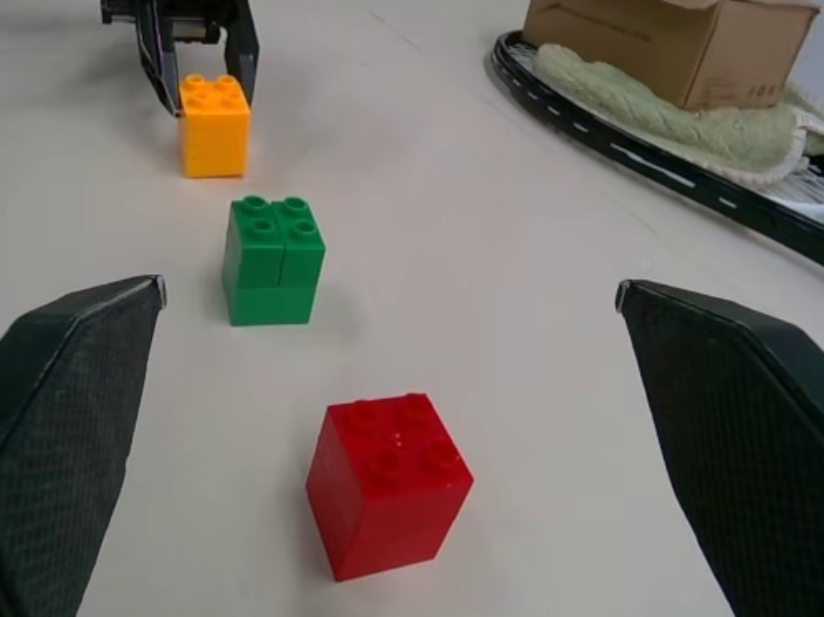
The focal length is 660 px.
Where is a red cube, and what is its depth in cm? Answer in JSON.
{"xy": [391, 482], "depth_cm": 15.9}
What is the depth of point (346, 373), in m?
0.236
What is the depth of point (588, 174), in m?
0.432
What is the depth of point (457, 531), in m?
0.190
